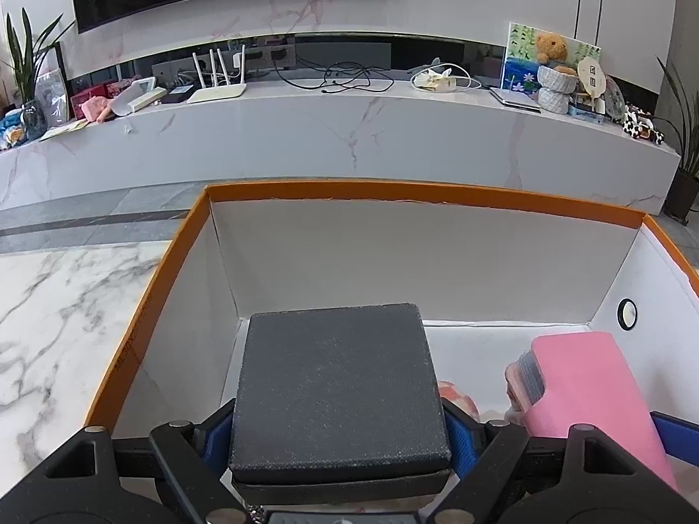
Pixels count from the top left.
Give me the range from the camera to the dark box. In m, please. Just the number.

0.124

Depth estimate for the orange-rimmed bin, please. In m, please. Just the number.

0.206

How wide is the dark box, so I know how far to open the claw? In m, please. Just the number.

0.067

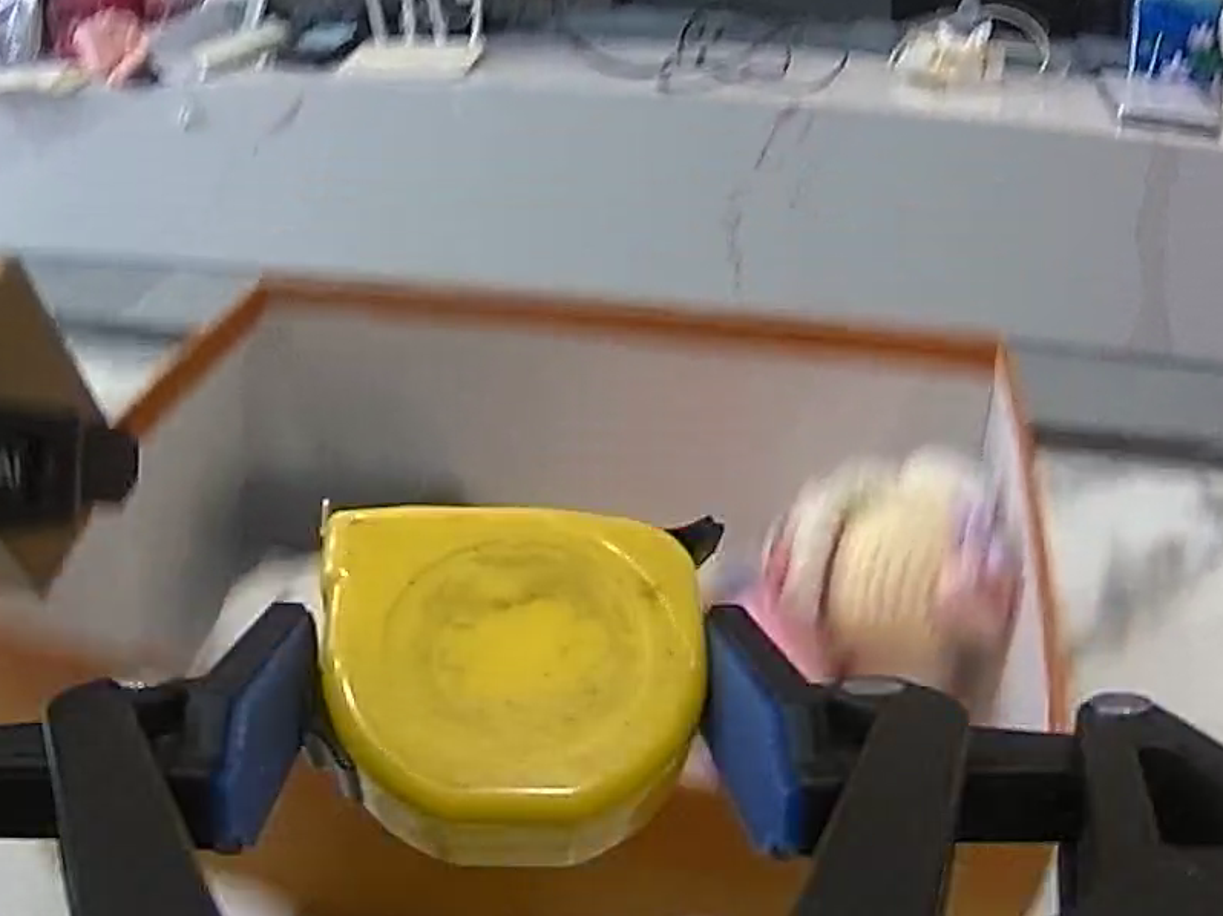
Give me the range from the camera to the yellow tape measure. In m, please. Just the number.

0.124

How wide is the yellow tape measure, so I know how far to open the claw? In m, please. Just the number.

0.042

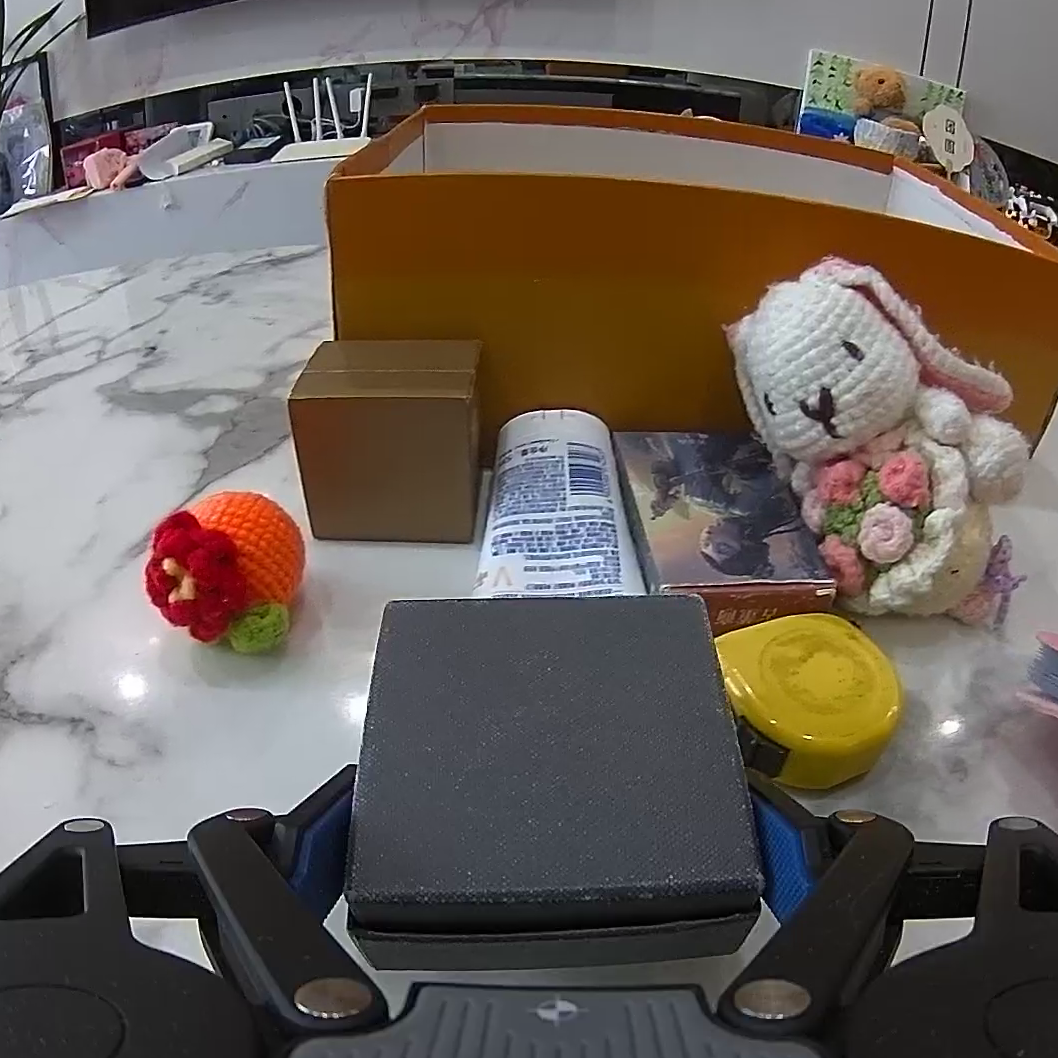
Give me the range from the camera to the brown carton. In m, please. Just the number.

0.229

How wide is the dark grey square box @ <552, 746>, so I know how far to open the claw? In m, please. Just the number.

0.066

